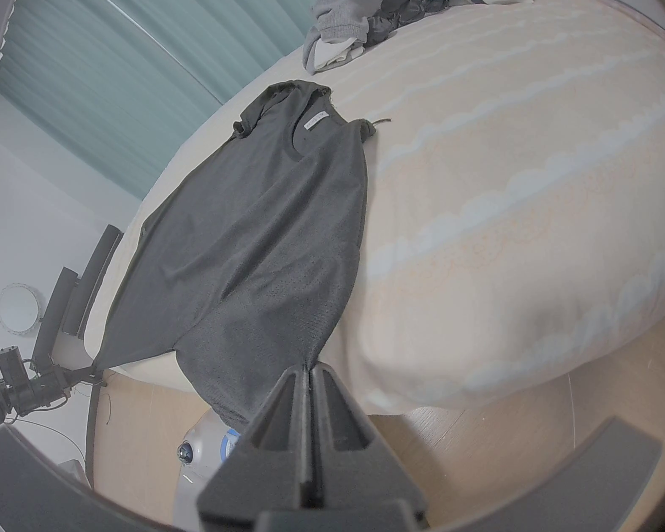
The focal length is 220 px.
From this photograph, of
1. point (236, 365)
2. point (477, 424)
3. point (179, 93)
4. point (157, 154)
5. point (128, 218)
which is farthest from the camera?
point (128, 218)

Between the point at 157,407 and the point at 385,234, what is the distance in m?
1.35

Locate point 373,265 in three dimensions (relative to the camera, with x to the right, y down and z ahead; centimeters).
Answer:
(2.3, 0.0, 12.2)

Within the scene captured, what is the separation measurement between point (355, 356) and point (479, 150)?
14.4 cm

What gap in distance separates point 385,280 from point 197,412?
96.6 cm

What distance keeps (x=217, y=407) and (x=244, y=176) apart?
0.845ft

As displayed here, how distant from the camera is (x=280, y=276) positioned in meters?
0.14

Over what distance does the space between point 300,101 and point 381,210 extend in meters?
0.27

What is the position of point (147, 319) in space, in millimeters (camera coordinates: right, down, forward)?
(-247, 78, 229)

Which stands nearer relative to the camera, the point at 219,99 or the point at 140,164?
the point at 219,99

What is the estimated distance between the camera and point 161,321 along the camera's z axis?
0.21 meters

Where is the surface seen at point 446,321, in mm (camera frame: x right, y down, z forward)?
(53, 25, 95)

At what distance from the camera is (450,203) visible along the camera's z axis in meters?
0.11

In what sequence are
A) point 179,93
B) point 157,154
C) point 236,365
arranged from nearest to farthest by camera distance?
point 236,365 < point 179,93 < point 157,154

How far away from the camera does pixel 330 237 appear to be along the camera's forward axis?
0.13 m

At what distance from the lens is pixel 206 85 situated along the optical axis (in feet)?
3.74

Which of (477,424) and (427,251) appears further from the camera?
(477,424)

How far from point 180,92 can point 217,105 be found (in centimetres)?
32.1

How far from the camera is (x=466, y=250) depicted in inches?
3.92

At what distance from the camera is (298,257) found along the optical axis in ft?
0.46

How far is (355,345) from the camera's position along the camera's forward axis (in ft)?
0.37

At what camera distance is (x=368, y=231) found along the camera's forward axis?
13.3 cm

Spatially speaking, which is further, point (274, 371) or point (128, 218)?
point (128, 218)
